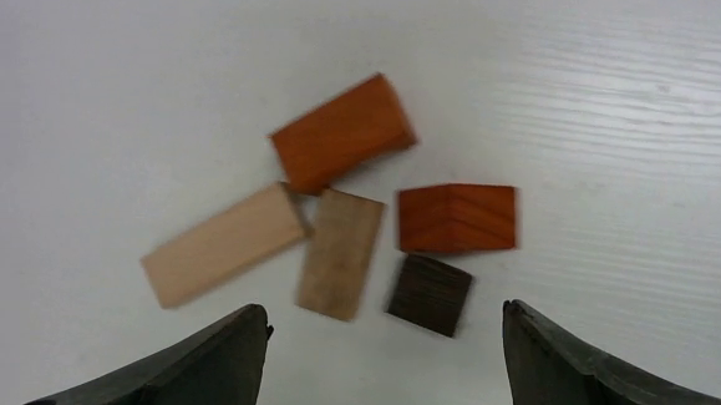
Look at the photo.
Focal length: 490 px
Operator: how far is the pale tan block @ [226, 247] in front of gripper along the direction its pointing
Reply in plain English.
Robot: Ignoring sideways offset, the pale tan block @ [226, 247] is ahead of the fingertips along the gripper's axis by 79 mm.
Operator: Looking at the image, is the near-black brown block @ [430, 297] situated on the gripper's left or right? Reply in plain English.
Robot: Relative to my fingers, the near-black brown block @ [430, 297] is on my right.
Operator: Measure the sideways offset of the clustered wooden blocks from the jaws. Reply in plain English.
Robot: To line the gripper up with the clustered wooden blocks, it needs to move 21 mm left.
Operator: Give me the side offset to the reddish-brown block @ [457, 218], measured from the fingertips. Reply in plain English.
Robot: Measured left/right from the fingertips, the reddish-brown block @ [457, 218] sits 30 mm right.
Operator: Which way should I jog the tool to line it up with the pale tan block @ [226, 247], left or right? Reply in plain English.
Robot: The pale tan block @ [226, 247] is positioned to the gripper's left.
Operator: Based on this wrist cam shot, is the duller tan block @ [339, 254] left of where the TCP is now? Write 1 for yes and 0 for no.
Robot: 1
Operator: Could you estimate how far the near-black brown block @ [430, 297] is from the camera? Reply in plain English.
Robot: The depth of the near-black brown block @ [430, 297] is 224 mm.
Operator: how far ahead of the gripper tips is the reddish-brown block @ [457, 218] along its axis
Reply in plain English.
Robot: Looking down the gripper's axis, the fingertips are behind the reddish-brown block @ [457, 218] by 65 mm.
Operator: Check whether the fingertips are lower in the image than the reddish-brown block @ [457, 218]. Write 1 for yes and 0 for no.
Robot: 1.
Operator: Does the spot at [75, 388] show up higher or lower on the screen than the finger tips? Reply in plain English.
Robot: The spot at [75, 388] is lower in the image.
